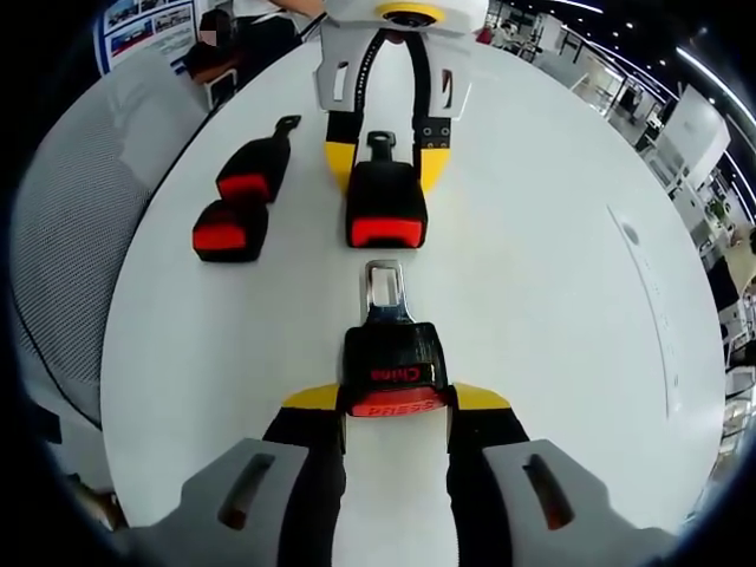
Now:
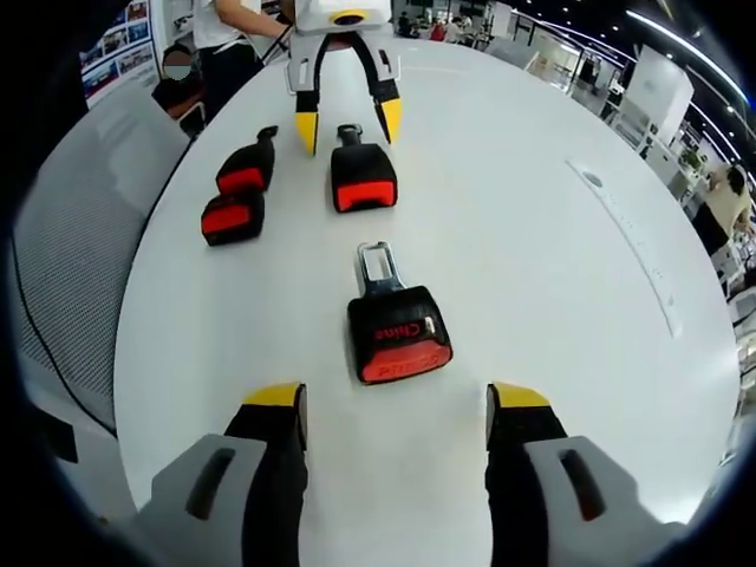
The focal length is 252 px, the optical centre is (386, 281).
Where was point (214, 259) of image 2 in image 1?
[205, 275]
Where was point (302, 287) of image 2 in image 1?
[298, 336]
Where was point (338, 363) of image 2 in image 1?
hidden
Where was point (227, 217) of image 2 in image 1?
[220, 237]
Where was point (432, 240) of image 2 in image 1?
[455, 300]
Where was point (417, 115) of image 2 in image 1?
[459, 127]
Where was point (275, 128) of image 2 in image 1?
[297, 118]
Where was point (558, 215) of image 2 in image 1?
[592, 278]
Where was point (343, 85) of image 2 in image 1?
[381, 78]
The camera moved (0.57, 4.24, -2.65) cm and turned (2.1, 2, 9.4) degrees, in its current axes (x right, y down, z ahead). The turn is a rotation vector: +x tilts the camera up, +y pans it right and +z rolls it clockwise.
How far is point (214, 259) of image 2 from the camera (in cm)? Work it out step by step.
In image 1: (205, 275)
Lens distortion: too large to triangulate
Depth by eye ~ 17.3 cm
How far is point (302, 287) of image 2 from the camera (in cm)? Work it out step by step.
In image 1: (298, 336)
Lens distortion: small
With the camera's turn undone = (298, 336) rotated by (-2.1, -2, -9.4) degrees = (298, 361)
Disparity in y = 361 - 287 = 74 px
Pixels from centre = 361 - 281 = 80 px
Depth = (focal length * move down - pixels from centre * move ahead) / disparity = (252 * 4.24 - 80 * (-2.65)) / 74 = (1068.48 - (-212)) / 74 = 1280.48 / 74 = 17.3 cm
